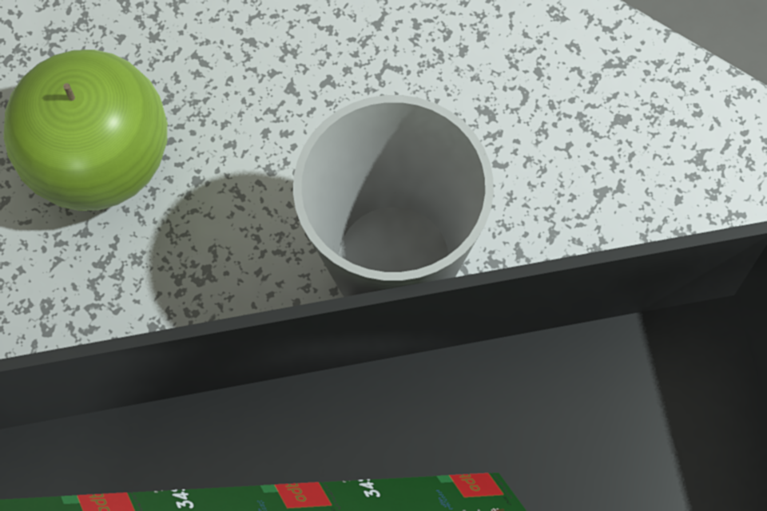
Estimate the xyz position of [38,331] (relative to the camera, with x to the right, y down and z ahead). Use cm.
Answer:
(-13.9, 3.1, 63.0)

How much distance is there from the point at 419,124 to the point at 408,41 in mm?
99

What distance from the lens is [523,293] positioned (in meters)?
0.576

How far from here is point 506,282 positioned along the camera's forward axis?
56.0 centimetres

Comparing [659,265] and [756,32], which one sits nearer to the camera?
[659,265]

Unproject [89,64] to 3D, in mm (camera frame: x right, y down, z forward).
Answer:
(-114, -74, 609)

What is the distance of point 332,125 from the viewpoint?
0.573 m

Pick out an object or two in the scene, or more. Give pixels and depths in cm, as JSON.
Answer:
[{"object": "cup", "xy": [392, 192], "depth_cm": 63.3}]

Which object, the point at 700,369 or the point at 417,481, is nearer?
the point at 417,481

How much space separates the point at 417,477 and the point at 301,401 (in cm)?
8.3

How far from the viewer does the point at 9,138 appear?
0.611 metres

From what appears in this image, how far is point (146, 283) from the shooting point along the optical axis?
637 mm

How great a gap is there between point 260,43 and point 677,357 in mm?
221

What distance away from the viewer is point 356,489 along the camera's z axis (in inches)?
21.04

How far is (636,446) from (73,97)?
0.255m

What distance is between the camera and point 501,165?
65.4 cm

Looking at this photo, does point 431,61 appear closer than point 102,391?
No

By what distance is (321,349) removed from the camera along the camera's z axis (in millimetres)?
594
